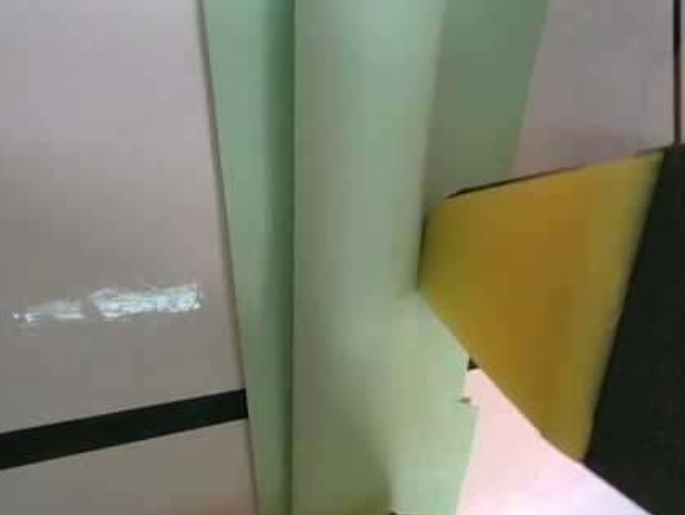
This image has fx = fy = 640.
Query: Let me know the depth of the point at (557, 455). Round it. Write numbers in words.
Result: twelve centimetres
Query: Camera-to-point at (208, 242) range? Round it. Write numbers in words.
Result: eight centimetres
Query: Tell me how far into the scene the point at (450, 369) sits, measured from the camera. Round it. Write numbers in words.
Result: ten centimetres
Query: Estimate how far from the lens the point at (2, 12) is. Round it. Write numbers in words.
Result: seven centimetres
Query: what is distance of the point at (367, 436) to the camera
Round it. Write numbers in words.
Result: nine centimetres
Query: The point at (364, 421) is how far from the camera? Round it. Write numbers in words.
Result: nine centimetres
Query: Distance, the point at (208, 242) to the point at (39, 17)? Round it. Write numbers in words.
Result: three centimetres
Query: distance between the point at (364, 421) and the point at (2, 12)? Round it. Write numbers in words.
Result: six centimetres
